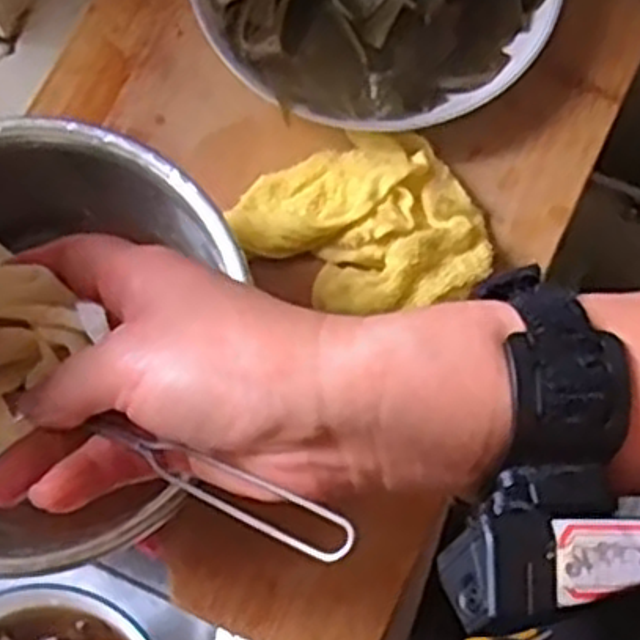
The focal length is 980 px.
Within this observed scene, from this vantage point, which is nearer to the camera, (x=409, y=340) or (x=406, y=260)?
(x=409, y=340)

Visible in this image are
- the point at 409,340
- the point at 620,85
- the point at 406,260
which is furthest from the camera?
the point at 620,85

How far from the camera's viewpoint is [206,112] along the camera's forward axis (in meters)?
0.595

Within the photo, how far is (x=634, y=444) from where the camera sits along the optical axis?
0.946 ft

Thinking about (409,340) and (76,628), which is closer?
(409,340)

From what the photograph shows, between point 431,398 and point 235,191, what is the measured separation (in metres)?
0.339

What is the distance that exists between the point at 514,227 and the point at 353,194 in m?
0.098

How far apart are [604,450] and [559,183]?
0.321 m

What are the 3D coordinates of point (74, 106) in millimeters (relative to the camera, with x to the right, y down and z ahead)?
(-143, -124, 595)

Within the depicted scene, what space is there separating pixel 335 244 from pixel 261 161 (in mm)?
76

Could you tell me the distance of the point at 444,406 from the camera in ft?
0.902

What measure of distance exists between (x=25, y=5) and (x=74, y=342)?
15.48 inches

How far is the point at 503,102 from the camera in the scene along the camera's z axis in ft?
1.937

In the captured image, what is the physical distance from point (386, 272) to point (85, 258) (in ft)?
0.722

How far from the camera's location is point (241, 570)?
51.1 centimetres

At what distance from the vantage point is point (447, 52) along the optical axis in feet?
1.838

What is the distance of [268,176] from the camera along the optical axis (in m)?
0.574

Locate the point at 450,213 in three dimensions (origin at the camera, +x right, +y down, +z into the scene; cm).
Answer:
(7.2, -5.8, 54.4)

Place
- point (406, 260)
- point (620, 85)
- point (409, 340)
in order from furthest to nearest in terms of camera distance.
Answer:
point (620, 85), point (406, 260), point (409, 340)

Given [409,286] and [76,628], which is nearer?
[409,286]

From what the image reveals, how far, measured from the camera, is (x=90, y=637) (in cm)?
65.0

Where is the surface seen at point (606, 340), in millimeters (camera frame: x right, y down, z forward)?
(84, 6, 285)

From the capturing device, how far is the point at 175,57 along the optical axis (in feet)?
1.977
